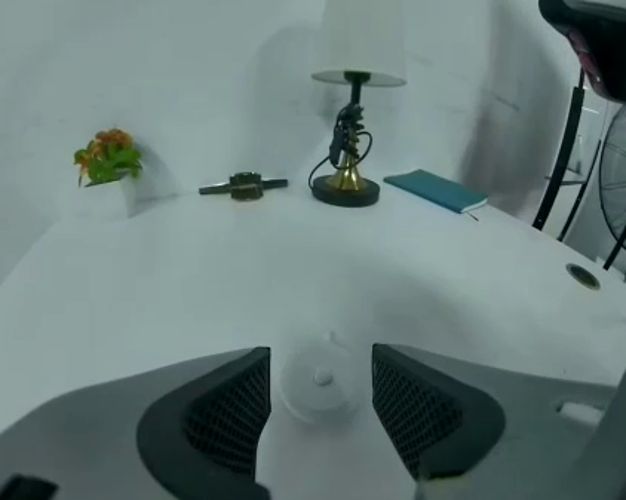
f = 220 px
please estimate depth for the tape measure @ column 321, row 385
I need it in cm. Reply in plain English.
The photo places the tape measure @ column 321, row 385 at a depth of 14.1 centimeters.
please estimate depth for the surface at column 436, row 374
I need it in cm. Reply in plain English.
The photo places the surface at column 436, row 374 at a depth of 6.4 centimeters.
please estimate depth for the surface at column 515, row 330
I need it in cm. Reply in plain English.
The photo places the surface at column 515, row 330 at a depth of 16.3 centimeters.
please estimate depth for the surface at column 205, row 177
I need it in cm. Reply in plain English.
The photo places the surface at column 205, row 177 at a depth of 40.1 centimeters.
please estimate depth for the surface at column 405, row 285
I need it in cm. Reply in plain English.
The photo places the surface at column 405, row 285 at a depth of 22.2 centimeters.
please estimate depth for the surface at column 441, row 376
I need it in cm. Reply in plain English.
The photo places the surface at column 441, row 376 at a depth of 6.2 centimeters.
Camera distance of the surface at column 135, row 230? I need it in cm. Reply in plain English.
From the lens, the surface at column 135, row 230 is about 29.0 centimeters away.
